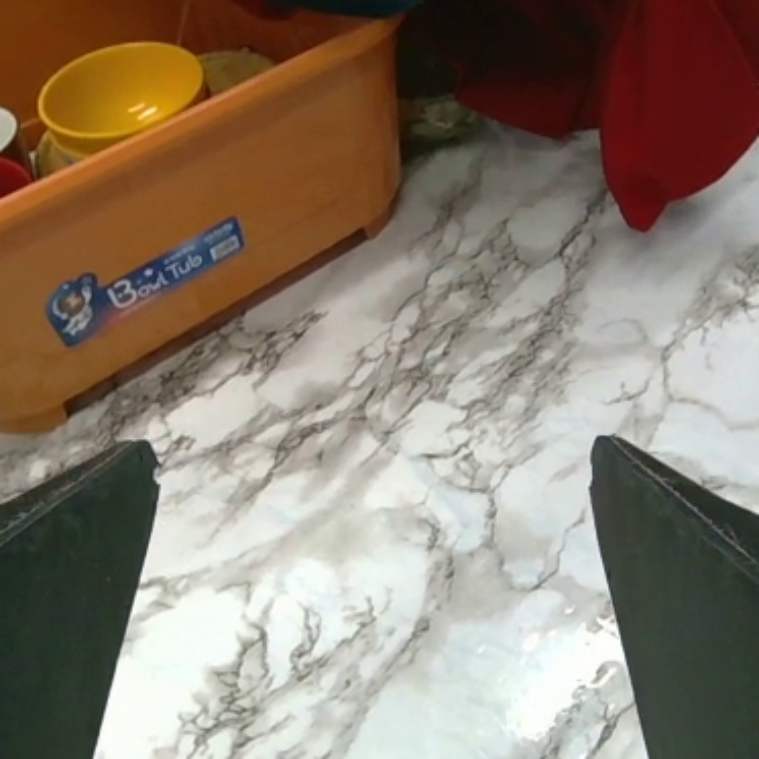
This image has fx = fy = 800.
Suppose someone pokes the red garment @ x=644, y=31 so it slides right in the picture; does it go away from the centre or toward the centre of the frame?
away from the centre
Which side of the image, right or left, is farther from the red garment @ x=644, y=31?
left
For the orange basket @ x=163, y=228 to come early in a sideways sweep across the picture, which side should the sweep start on, left or right?
left
